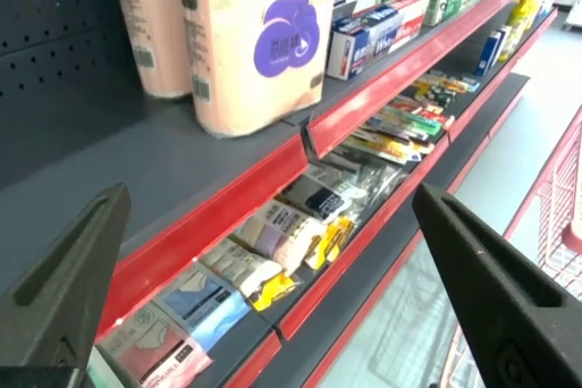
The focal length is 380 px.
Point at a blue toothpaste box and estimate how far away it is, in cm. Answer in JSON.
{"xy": [199, 300], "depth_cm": 68.6}
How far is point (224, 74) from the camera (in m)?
0.330
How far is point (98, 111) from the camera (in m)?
0.436
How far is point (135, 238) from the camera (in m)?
0.285
